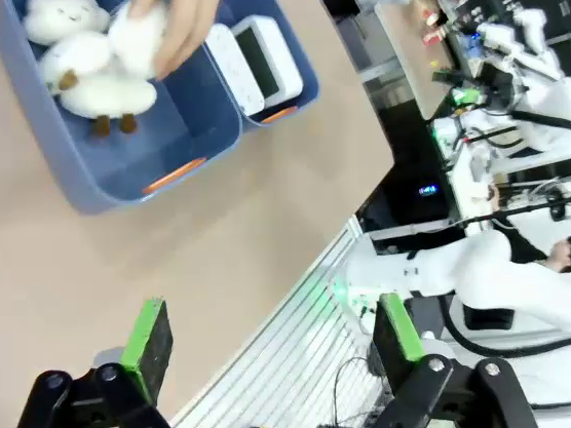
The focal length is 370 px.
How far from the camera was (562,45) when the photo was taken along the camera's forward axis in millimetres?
2797

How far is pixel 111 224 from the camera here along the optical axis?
1.227ft

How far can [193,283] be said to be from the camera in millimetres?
440

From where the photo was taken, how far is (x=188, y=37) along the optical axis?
0.313 metres

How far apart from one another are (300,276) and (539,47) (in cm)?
192.5

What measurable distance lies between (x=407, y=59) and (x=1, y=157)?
1787mm

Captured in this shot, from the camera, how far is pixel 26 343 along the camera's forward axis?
0.279m

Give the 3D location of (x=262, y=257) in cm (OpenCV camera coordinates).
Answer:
(-3.3, 6.2, 53.5)

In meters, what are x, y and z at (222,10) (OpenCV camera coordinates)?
(-0.102, -0.335, 0.546)

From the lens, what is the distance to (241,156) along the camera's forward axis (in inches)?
21.25

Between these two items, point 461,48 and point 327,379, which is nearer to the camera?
point 327,379

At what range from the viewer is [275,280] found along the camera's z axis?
54.7cm

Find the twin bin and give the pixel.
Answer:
[101, 186]

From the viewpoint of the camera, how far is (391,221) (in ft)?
8.728

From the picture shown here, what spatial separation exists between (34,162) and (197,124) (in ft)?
0.677

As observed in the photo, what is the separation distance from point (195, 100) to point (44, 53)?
0.636 ft

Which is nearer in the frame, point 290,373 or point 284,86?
point 284,86

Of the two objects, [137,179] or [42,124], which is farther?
[137,179]
